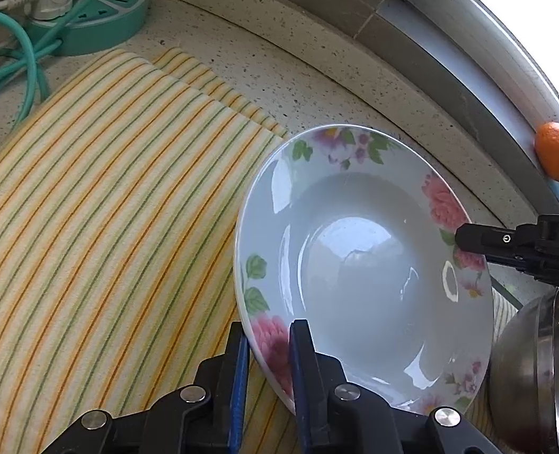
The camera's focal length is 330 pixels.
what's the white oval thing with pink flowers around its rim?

it's a plate or shallow dish with a floral pattern.

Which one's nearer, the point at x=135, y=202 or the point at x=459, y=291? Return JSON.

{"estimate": "point at x=135, y=202"}

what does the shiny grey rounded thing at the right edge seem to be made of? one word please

metal

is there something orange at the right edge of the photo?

yes, part of a round orange thing shows at the right edge.

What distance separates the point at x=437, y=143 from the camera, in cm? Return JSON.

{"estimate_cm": 31.6}

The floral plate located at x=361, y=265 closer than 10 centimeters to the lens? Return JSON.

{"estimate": false}

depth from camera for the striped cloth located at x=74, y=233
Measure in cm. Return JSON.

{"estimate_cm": 12.8}

